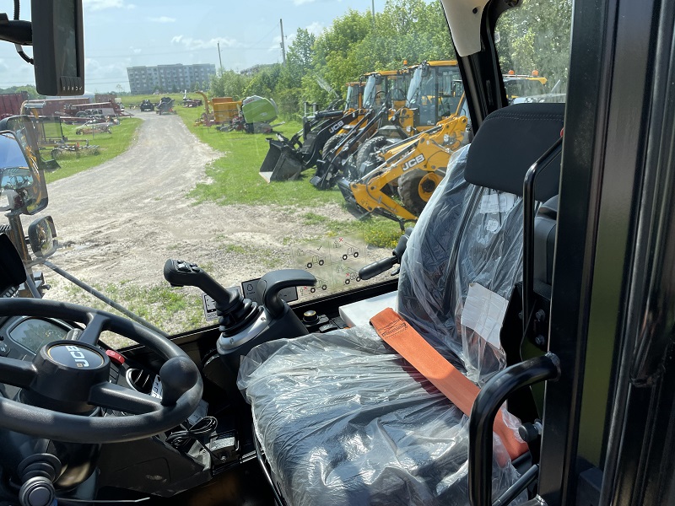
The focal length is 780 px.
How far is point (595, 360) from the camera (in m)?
1.169
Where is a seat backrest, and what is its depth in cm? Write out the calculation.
Pixel: (477, 238)
Endpoints: (439, 349), (522, 104)
Span in pixels = √((522 - 439)² + (349 - 104)²) = 259 px
Actual span ≈ 61.0 cm
Distance from the camera = focal length · actual span / span in pixels = 780 · 61.0 / 259 = 183.7 cm
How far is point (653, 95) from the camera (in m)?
1.081
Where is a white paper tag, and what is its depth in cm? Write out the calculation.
Pixel: (484, 313)
Endpoints: (475, 282), (496, 347)
Span in pixels = √((496 - 475)² + (347 - 282)²) = 68 px
Actual span ≈ 15.5 cm
Distance from the camera = focal length · actual span / span in pixels = 780 · 15.5 / 68 = 177.8 cm
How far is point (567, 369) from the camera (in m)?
1.192
